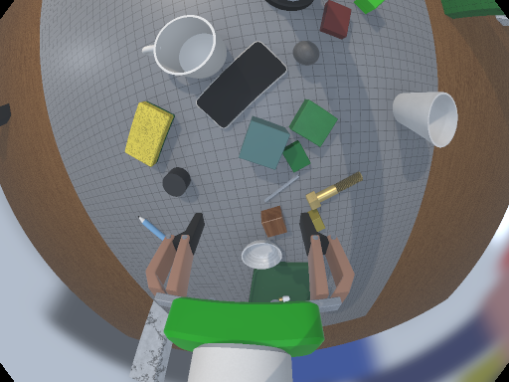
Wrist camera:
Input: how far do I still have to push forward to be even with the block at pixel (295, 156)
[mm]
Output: Approx. 156 mm.
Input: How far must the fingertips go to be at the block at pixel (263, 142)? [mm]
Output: roughly 124 mm
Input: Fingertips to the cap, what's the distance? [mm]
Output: My estimate: 201 mm.
